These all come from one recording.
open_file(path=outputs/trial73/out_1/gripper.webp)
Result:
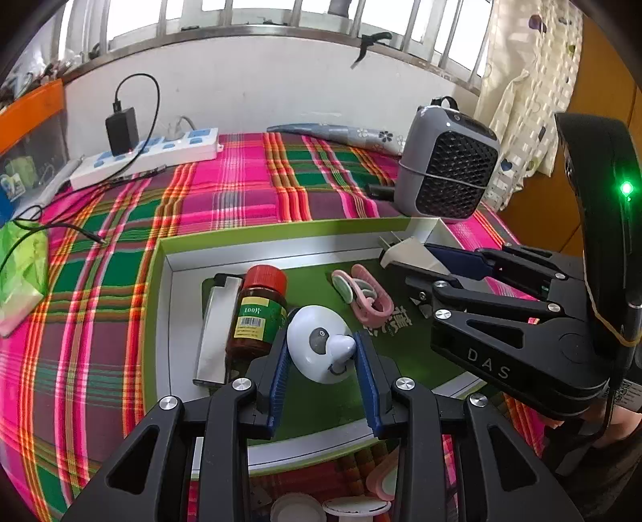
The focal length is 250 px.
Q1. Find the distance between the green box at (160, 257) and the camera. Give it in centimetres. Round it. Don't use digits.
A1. fourteen centimetres

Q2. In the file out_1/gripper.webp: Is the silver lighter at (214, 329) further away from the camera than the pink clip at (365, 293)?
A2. nope

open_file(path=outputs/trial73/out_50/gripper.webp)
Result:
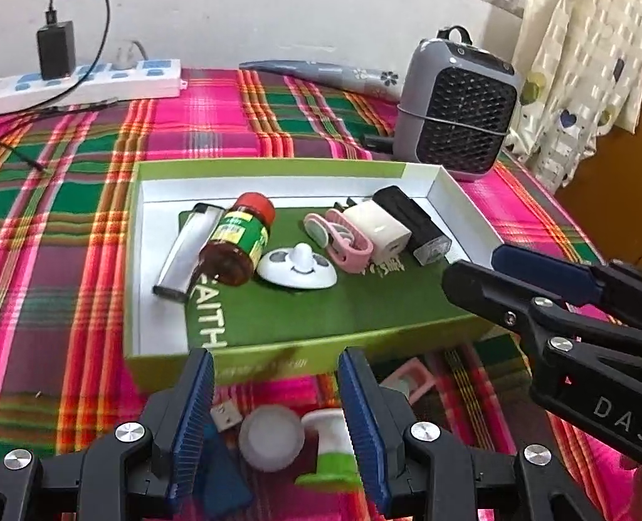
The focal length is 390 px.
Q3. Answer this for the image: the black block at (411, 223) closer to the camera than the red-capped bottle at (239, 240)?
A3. nope

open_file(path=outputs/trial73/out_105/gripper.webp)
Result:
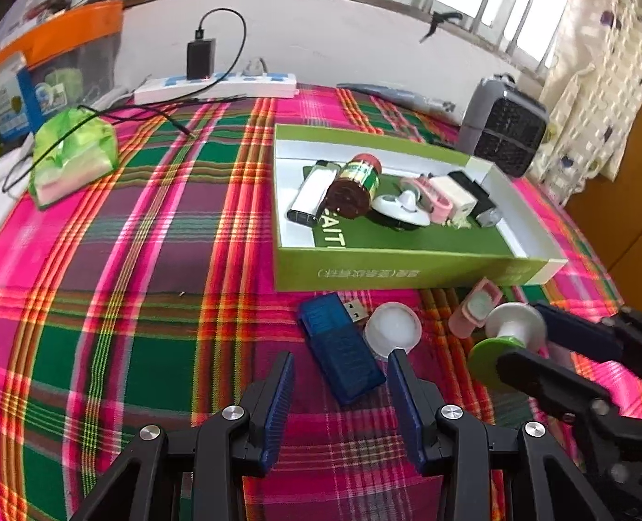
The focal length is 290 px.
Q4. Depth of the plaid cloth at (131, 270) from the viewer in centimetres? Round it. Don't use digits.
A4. fifteen centimetres

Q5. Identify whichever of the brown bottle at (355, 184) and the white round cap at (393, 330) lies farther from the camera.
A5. the brown bottle

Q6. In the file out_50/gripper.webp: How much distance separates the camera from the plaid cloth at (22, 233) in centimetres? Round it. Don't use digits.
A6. twenty centimetres

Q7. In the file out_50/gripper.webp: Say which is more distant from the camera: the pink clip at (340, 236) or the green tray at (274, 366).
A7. the pink clip

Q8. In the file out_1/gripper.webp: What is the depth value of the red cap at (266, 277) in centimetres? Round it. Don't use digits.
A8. fourteen centimetres

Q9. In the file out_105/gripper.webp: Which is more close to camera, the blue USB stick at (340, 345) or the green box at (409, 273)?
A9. the blue USB stick

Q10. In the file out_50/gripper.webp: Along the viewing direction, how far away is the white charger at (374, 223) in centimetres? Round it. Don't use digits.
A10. twenty-six centimetres

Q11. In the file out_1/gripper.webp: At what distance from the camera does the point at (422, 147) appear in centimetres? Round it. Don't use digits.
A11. twenty centimetres

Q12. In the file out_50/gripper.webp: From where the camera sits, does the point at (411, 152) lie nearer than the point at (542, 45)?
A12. yep

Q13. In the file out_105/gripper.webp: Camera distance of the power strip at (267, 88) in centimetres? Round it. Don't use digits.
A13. thirty-six centimetres

